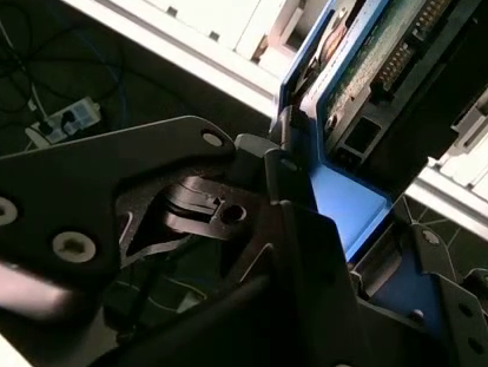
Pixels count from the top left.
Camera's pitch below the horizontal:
60 deg
